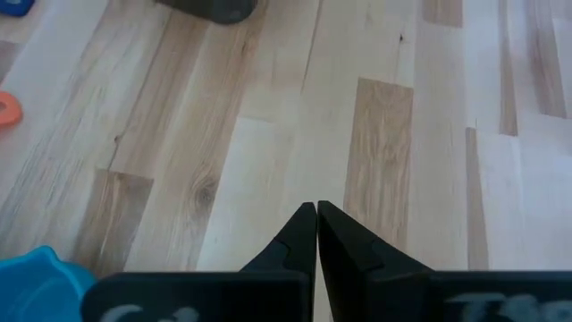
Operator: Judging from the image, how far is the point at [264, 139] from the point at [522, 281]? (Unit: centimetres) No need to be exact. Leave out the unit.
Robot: 19
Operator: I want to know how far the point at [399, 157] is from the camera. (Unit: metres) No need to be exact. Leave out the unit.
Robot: 0.22
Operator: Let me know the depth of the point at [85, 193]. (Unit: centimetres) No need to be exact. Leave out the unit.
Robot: 19
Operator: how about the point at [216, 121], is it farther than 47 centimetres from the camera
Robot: No.
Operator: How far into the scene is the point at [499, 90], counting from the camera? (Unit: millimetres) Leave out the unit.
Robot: 242
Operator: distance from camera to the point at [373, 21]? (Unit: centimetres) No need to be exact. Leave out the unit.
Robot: 26
